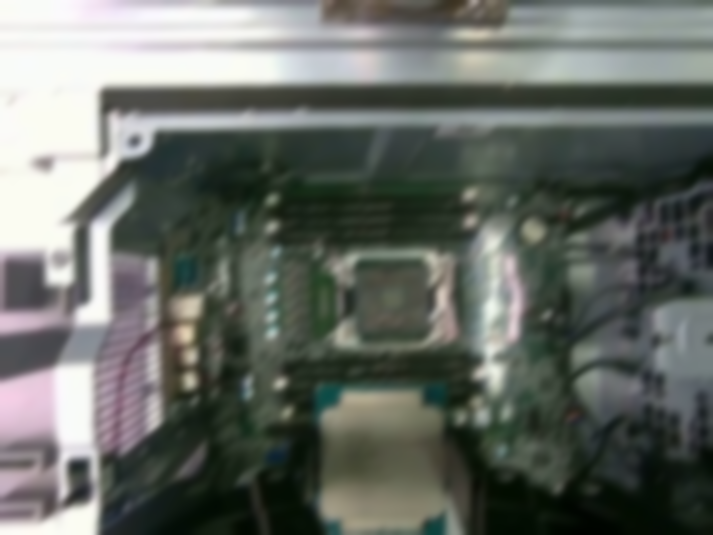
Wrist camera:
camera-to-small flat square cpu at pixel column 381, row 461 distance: 0.149 m
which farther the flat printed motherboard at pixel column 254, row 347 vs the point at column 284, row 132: the flat printed motherboard at pixel column 254, row 347
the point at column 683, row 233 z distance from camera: 0.314 m
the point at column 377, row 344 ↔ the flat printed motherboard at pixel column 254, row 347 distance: 0.094 m
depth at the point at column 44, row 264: 0.343 m
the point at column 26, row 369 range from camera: 0.309 m
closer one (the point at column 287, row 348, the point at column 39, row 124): the point at column 39, row 124
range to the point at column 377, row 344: 0.342 m
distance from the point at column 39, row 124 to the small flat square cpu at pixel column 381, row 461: 0.198 m
